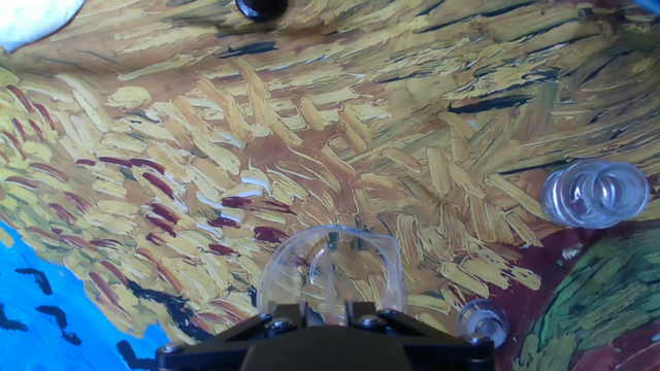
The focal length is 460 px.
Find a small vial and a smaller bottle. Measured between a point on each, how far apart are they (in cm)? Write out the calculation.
Small vial: at (482, 315), depth ≈ 35.4 cm
Smaller bottle: at (594, 194), depth ≈ 29.5 cm
Difference in the image plane ≈ 10.7 cm
Depth difference = 35.4 - 29.5 = 5.9 cm
Distance = sqrt(difference in the image plane^2 + depth difference^2) = sqrt(10.7^2 + 5.9^2) = 12.2 cm
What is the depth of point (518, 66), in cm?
37.1
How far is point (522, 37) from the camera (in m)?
0.37
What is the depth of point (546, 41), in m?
0.37
